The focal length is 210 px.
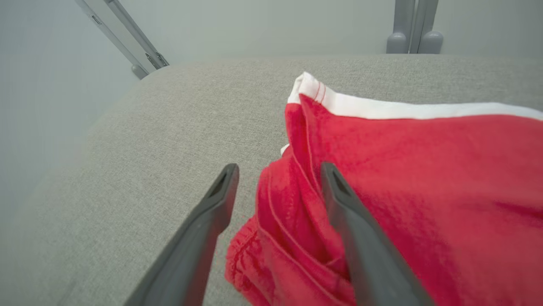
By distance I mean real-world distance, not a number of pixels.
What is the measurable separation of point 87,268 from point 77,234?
5.7 centimetres

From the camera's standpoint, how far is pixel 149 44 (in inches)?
37.65

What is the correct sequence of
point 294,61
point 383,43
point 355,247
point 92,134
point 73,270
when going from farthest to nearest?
point 383,43, point 92,134, point 294,61, point 73,270, point 355,247

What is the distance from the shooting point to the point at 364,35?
1.641 feet

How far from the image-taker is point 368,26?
1.570ft

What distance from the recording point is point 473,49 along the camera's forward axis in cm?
41.5

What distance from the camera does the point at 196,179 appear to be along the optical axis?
0.206m

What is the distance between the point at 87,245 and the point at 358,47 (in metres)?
0.638

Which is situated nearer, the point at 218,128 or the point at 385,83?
the point at 385,83

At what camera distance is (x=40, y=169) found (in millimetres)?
713

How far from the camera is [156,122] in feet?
0.984

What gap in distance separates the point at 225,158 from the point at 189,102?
141 mm

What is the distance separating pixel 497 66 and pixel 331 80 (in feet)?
0.498

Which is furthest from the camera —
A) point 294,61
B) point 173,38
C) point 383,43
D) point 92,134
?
point 173,38

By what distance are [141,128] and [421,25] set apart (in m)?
0.569

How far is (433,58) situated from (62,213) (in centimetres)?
48.4

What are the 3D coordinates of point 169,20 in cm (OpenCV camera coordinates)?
(-38.4, -49.3, 77.1)

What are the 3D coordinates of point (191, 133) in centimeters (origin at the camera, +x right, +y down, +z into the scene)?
(-9.6, -2.2, 25.3)

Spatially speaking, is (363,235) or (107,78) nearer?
(363,235)

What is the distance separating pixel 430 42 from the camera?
1.452ft

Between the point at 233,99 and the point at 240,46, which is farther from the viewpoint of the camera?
the point at 240,46

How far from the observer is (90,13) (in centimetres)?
76.7

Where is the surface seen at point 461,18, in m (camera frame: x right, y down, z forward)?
(0.367, -0.258, 0.384)
